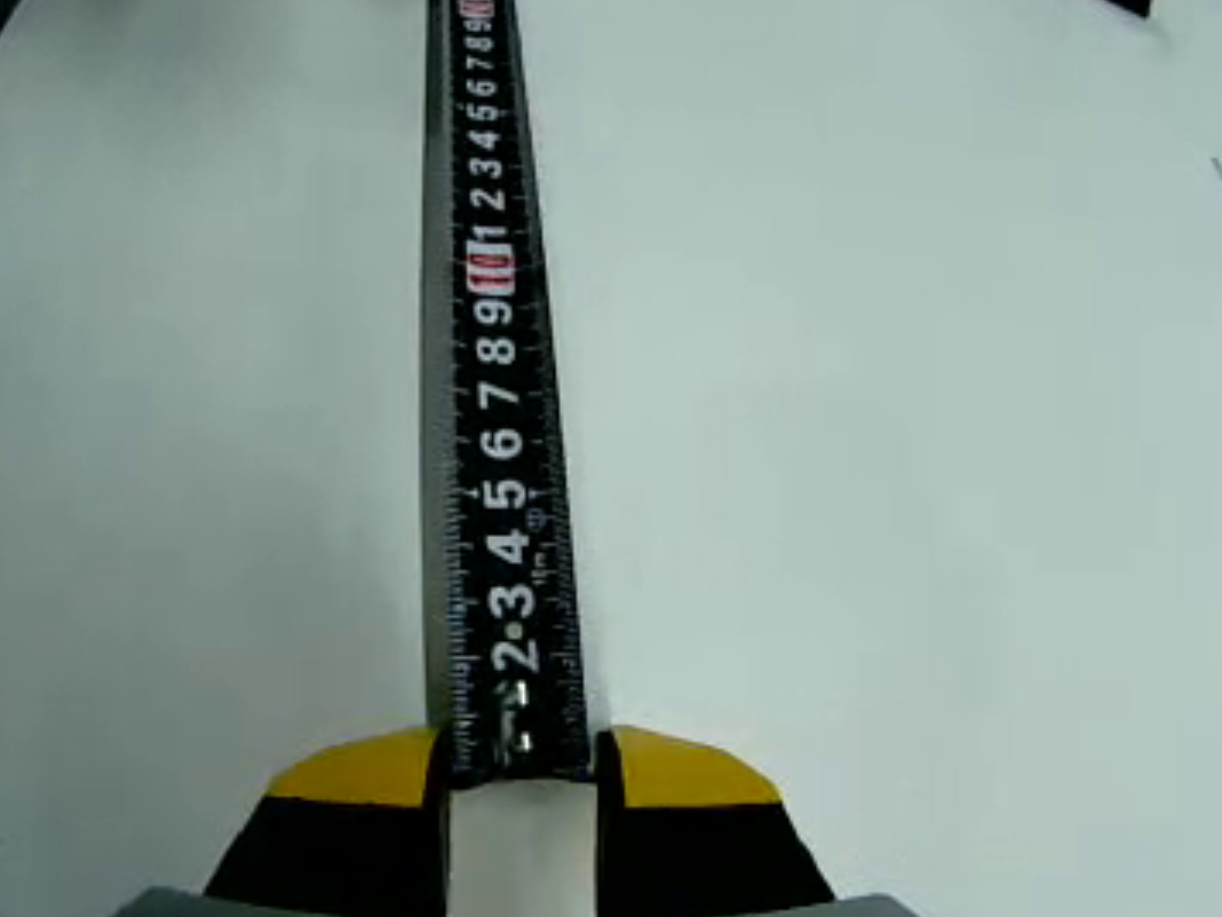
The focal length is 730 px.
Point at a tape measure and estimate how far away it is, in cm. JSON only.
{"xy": [520, 719], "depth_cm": 10.8}
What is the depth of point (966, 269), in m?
0.18
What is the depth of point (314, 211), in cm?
17.2
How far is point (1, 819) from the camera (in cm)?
10.5
